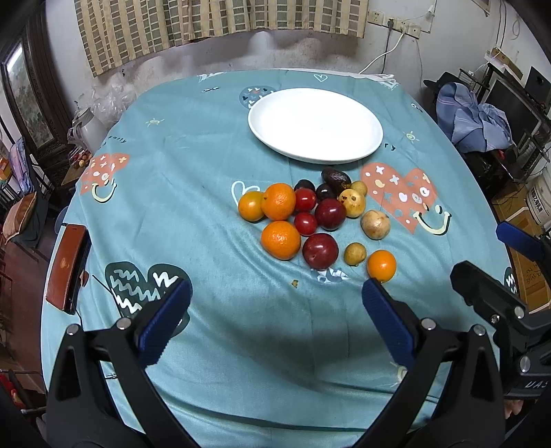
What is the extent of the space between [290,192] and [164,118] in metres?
0.396

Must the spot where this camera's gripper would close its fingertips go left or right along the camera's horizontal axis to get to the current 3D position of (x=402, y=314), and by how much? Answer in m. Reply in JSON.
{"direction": "right", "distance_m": 0.054}

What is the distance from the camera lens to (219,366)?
0.597ft

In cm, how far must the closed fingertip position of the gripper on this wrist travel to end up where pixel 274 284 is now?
11.2

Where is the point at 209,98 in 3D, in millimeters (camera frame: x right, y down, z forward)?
(-165, -303, 450)

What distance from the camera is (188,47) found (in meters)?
0.745

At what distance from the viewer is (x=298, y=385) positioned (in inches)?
6.72

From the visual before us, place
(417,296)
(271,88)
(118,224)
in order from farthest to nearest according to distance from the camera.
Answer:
(271,88), (118,224), (417,296)

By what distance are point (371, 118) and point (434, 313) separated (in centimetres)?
36.9

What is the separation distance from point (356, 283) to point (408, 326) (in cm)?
17.3

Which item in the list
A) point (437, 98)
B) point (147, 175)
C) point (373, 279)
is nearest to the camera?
point (373, 279)

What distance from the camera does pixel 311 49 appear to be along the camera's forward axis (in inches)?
32.47

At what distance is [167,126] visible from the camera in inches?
15.60

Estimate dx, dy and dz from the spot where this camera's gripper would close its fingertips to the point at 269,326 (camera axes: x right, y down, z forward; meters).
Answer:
(-0.006, 0.081, 0.078)

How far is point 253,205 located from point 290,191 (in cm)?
5.0

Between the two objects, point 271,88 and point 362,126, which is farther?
point 271,88

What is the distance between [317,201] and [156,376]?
12.17 inches

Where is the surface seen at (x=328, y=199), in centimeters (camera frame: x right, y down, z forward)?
(6.6, -2.4, 25.8)

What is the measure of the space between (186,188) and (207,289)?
160mm

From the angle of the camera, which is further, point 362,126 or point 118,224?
point 362,126

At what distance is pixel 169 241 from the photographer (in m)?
0.262

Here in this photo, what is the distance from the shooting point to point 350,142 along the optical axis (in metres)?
0.357

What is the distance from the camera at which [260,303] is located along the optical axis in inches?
8.79

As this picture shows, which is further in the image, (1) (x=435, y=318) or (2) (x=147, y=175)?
(2) (x=147, y=175)

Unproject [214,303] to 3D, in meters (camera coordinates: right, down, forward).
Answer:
(-0.069, 0.096, 0.222)

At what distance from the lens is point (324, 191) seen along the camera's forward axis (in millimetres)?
278

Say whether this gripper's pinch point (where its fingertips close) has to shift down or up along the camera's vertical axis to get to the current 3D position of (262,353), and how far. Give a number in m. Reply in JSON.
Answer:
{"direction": "down", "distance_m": 0.107}
